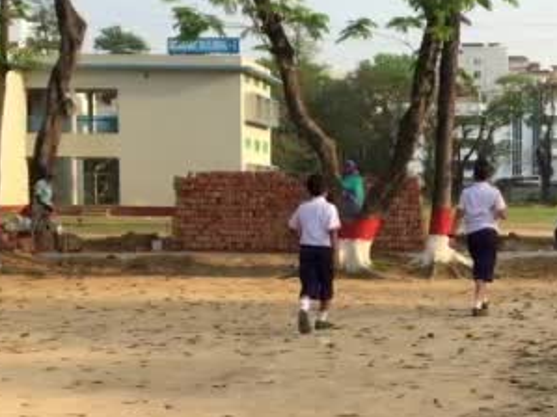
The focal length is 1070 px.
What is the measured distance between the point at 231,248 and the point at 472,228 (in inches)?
421

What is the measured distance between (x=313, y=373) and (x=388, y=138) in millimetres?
59172

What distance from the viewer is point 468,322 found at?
1107 centimetres

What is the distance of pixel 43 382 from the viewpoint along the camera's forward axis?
26.7 feet

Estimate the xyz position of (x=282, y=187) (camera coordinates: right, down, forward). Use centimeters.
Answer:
(8, -43, 2152)

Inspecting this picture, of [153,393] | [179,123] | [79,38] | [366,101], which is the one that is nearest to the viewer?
[153,393]

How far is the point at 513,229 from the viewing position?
100 feet

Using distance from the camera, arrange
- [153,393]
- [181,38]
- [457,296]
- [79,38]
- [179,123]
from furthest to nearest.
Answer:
[179,123]
[79,38]
[181,38]
[457,296]
[153,393]

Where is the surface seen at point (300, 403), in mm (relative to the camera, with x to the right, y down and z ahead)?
(147, 1285, 7074)

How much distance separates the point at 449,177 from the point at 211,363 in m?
9.92

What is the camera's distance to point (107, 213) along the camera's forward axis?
43023 mm

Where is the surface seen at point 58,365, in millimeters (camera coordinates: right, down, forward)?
(-1777, 1282, 8915)

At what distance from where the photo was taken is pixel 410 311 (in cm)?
1225

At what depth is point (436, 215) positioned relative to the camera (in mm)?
17502

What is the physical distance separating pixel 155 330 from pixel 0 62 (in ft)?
27.2

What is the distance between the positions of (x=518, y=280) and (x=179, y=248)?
311 inches

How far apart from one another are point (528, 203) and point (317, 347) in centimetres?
5996

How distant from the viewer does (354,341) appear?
984 cm

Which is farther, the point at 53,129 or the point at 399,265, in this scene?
the point at 53,129

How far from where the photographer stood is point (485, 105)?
247ft

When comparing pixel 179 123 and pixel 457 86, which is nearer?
pixel 457 86

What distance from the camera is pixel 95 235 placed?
27.4 m

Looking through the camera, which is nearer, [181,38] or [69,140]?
[181,38]
